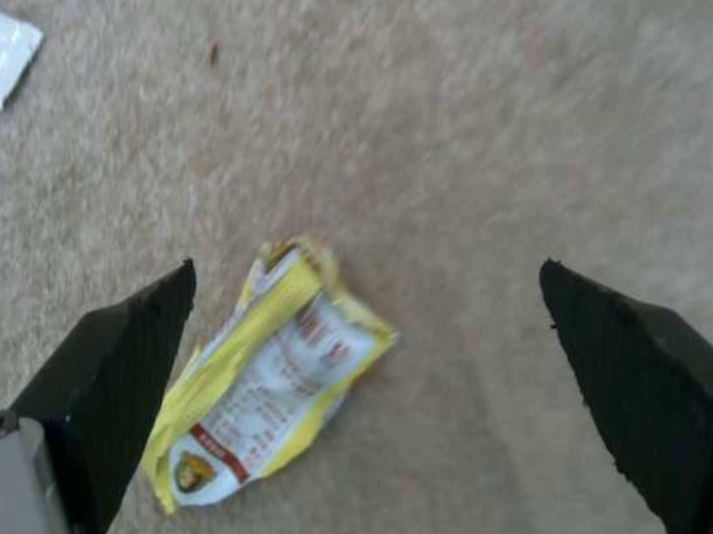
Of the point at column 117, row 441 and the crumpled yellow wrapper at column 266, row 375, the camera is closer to the point at column 117, row 441.
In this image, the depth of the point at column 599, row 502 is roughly 14.3 cm.
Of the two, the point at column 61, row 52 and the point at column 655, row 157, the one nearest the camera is the point at column 655, row 157.
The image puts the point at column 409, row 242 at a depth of 17.7 cm.
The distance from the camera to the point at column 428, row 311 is 16.9 cm.
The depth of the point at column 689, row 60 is 17.4 cm.
